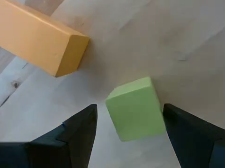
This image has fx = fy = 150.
**What depth would a depth sensor at the camera report for the orange bar near (33, 34)?**
Depth: 9.1 cm.

**what in-plane offset gets the end effector aligned with the orange bar near (33, 34) in the wrist cam view**
6.2 cm to the left and 5.3 cm up, roughly.

